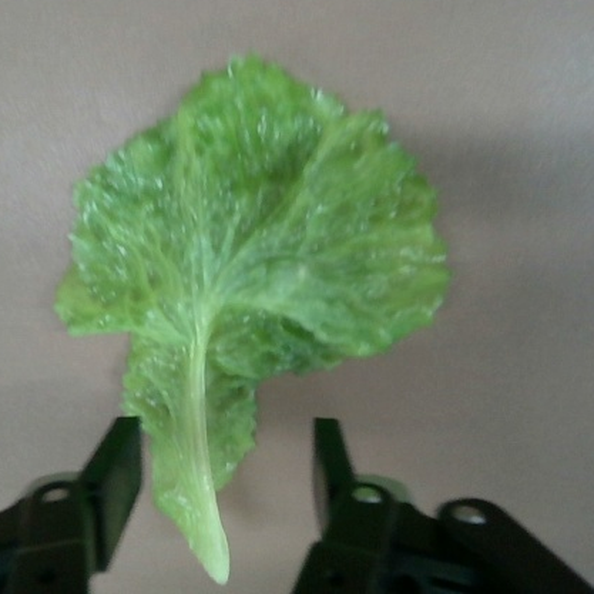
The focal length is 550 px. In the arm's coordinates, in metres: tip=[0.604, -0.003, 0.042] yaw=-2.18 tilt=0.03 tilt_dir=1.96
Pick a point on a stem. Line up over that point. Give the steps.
Stem: pixel (197, 480)
Spot straight below the gripper: (233, 413)
Offset right in the picture ≈ -0.012 m
Offset up in the picture ≈ -0.019 m
Picture right, in the arm's axes = (cos(yaw), sin(yaw)) = (cos(-2.18), sin(-2.18)) = (-0.572, -0.820)
Picture up, in the arm's axes = (-sin(yaw), cos(yaw)) = (0.820, -0.572)
Move = offset right * picture right + offset up * picture up = -0.012 * (-0.572, -0.820) + (-0.019) * (0.820, -0.572) = (-0.009, 0.021) m
Goal = tip + move = (0.604, -0.003) + (-0.009, 0.021) = (0.595, 0.018) m
Length of the move = sqrt((-0.009)^2 + 0.021^2) = 0.023 m
Lined up before the move (within 0.02 m)? 0.023 >= 0.02, so no
